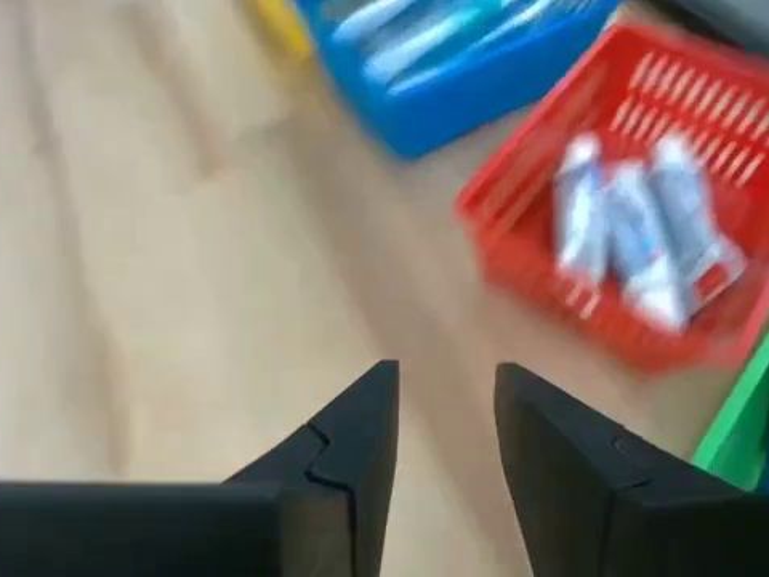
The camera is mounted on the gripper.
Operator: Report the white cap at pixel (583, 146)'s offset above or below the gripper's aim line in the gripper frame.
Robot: 1.3 inches up
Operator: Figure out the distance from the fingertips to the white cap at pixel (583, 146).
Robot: 7.4 inches
